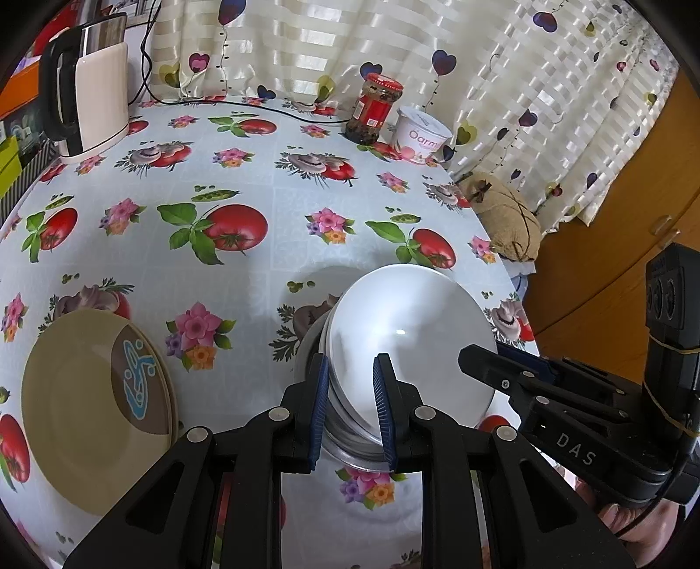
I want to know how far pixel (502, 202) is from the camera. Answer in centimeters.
58.8cm, roughly.

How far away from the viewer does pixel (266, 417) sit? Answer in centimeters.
Looks like 7.5cm.

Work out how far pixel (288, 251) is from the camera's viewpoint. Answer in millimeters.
257mm from the camera.

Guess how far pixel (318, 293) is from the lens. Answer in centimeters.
Close to 24.4cm.

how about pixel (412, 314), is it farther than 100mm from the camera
yep

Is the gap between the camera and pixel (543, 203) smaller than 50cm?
nope

